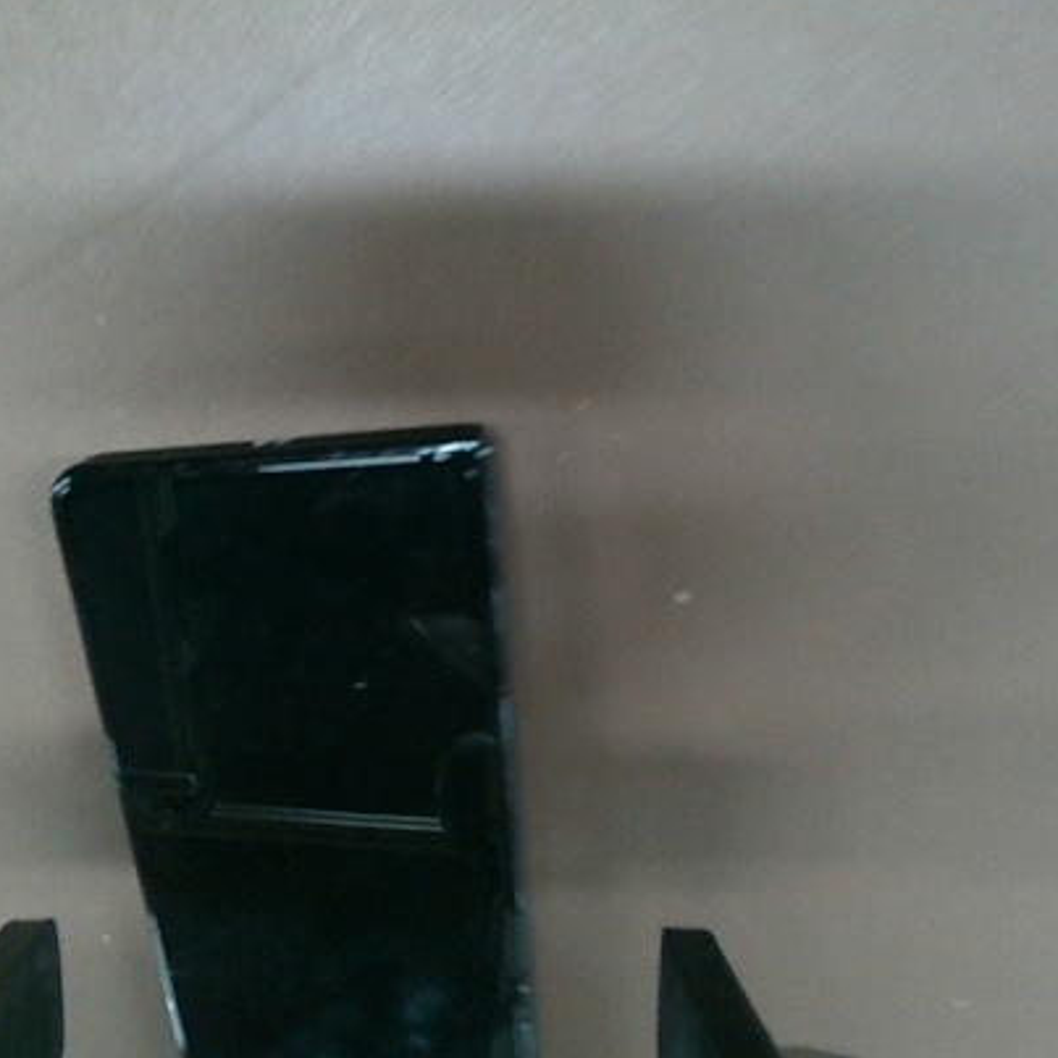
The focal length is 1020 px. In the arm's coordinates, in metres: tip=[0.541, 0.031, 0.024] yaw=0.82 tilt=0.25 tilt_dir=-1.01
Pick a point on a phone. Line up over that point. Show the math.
Phone: at (313, 817)
Going straight down, the gripper lands at: (383, 872)
Error right in the picture ≈ -0.012 m
Error up in the picture ≈ 0.010 m
Picture right, in the arm's axes = (cos(yaw), sin(yaw)) = (cos(0.82), sin(0.82)) = (0.682, 0.731)
Picture up, in the arm's axes = (-sin(yaw), cos(yaw)) = (-0.731, 0.682)
Move = error right · picture right + error up · picture up = -0.012 · (0.682, 0.731) + 0.010 · (-0.731, 0.682) = (-0.015, -0.002) m
Goal = tip + move = (0.541, 0.031) + (-0.015, -0.002) = (0.526, 0.029) m
Length of the move = √((-0.015)² + (-0.002)²) = 0.015 m
Lined up to begin with (within 0.02 m)? 0.015 < 0.02, so yes
